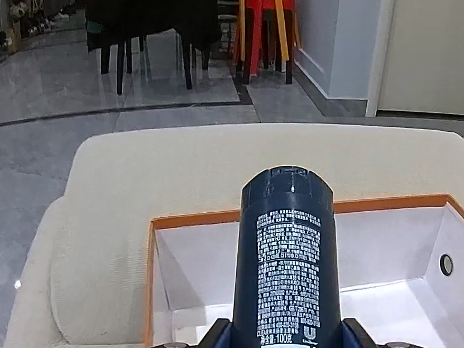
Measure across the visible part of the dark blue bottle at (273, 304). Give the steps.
Real span ~ 3.5 cm
Edges: (234, 304), (338, 304)
Apparent span = 338 - 234 = 104 px
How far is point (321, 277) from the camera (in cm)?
14.0
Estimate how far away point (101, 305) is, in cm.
38.1
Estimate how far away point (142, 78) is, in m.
2.22
